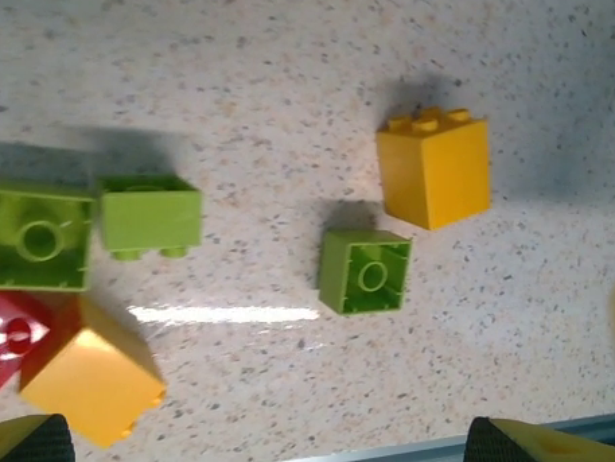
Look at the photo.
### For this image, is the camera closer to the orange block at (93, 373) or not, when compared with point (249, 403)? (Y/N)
Y.

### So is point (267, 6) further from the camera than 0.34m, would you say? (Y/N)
N.

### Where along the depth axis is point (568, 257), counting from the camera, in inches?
About 12.2in.

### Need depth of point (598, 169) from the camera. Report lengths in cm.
About 30.0cm.

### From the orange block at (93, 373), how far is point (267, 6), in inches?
About 5.7in.

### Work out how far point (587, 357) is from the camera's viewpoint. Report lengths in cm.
About 34.4cm.

